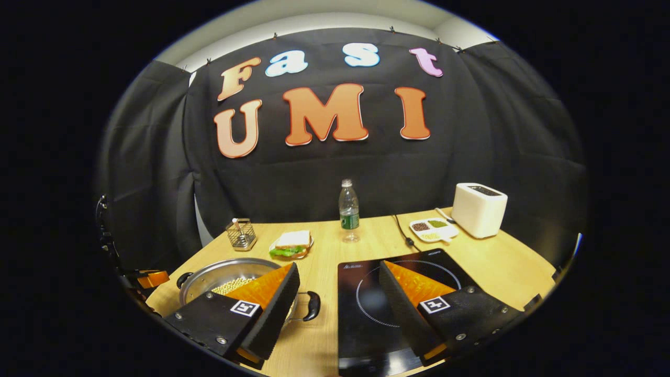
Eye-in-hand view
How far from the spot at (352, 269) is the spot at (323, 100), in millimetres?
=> About 728mm
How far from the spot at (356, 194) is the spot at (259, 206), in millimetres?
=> About 483mm
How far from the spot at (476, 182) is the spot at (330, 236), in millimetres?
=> About 893mm
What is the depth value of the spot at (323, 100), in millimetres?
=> About 641mm
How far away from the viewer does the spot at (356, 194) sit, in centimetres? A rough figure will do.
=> About 76cm
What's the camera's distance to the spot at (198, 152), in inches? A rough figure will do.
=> About 29in
